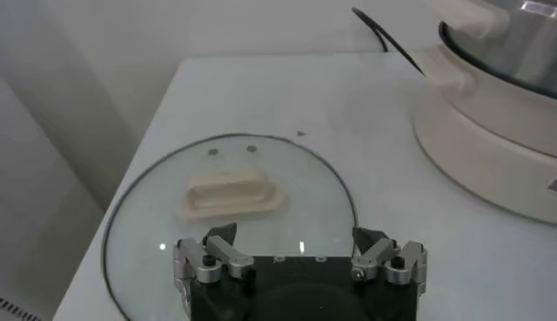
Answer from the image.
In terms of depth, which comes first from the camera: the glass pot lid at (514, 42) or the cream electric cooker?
The glass pot lid
